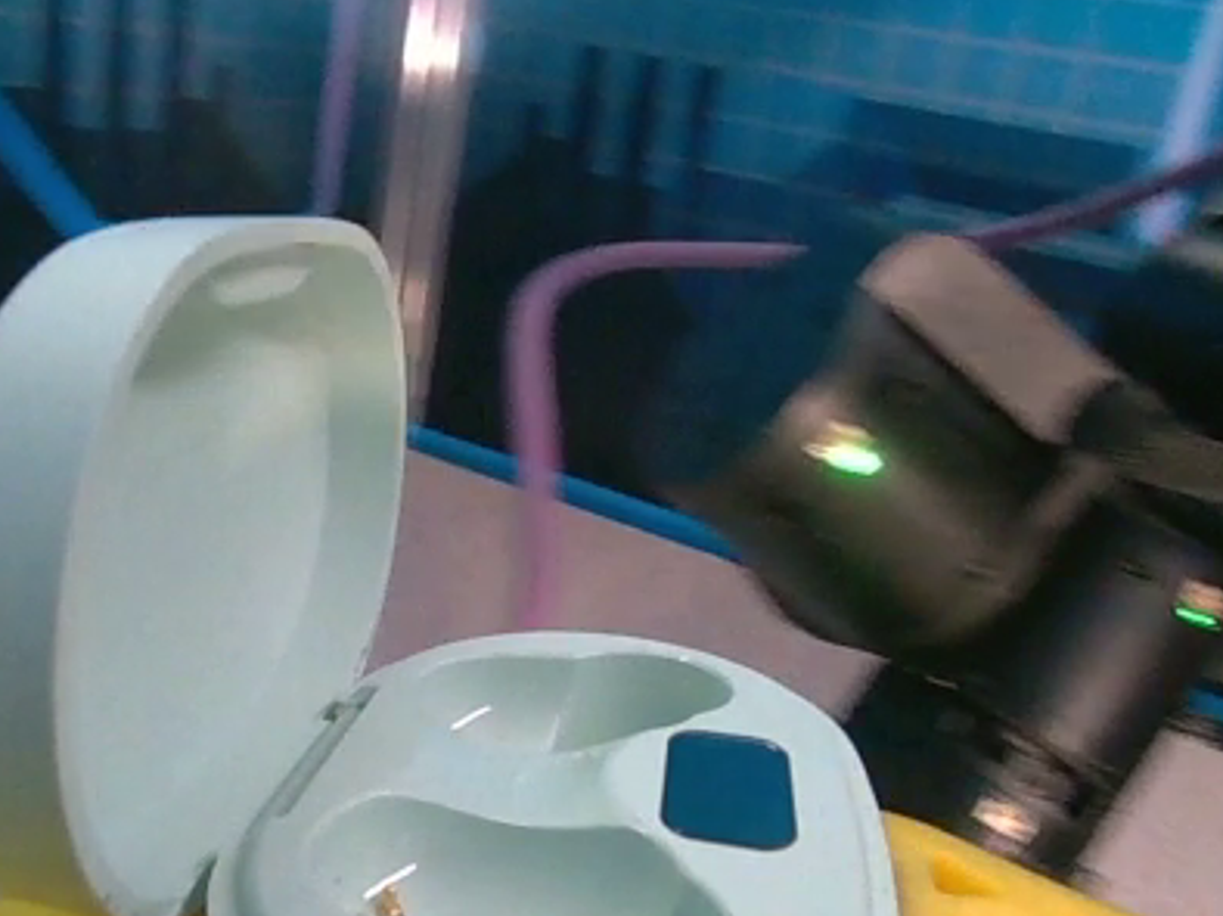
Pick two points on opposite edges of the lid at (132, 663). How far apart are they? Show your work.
True span ≈ 3.6 cm
Endpoints: (91, 910), (206, 221)
Span in the image = √((206 - 91)² + (910 - 221)²) = 699 px
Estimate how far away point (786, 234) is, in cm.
80.0
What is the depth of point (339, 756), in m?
0.079
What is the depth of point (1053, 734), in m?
0.228
